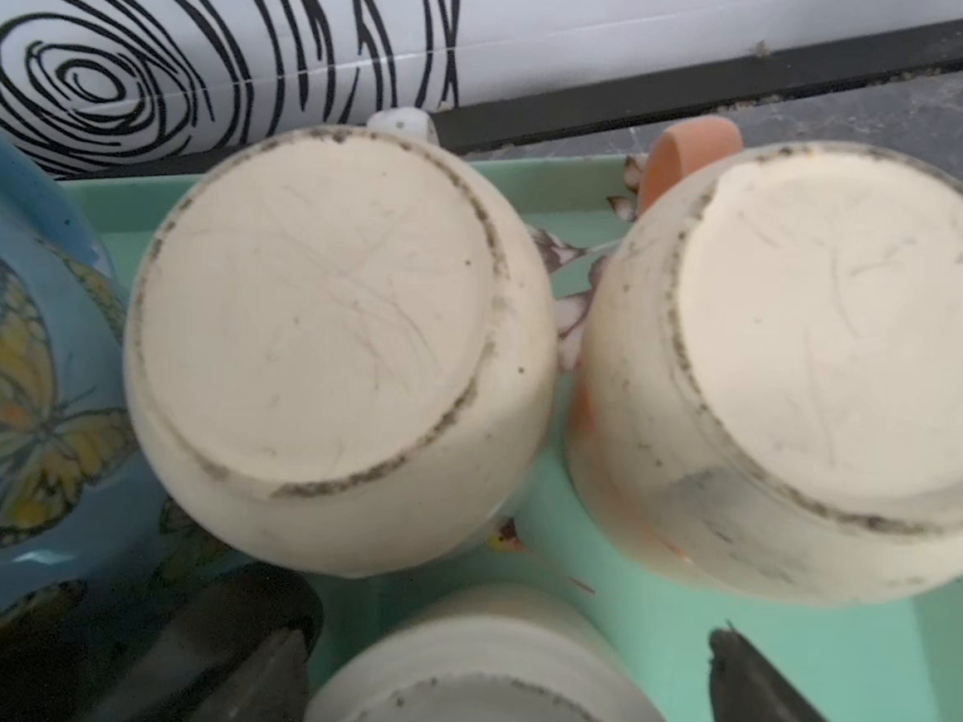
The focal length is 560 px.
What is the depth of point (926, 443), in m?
0.090
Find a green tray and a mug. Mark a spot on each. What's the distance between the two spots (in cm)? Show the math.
Green tray: at (899, 670), depth: about 16.3 cm
Mug: at (816, 431), depth: about 9.1 cm
Gap across the image: about 10.0 cm
Depth gap = 16.3 - 9.1 = 7.2 cm
Straight-line distance = sqrt(gap across the image^2 + depth gap^2) = sqrt(10.0^2 + 7.2^2) = 12.3 cm
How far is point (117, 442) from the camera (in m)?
0.108
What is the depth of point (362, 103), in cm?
25.1
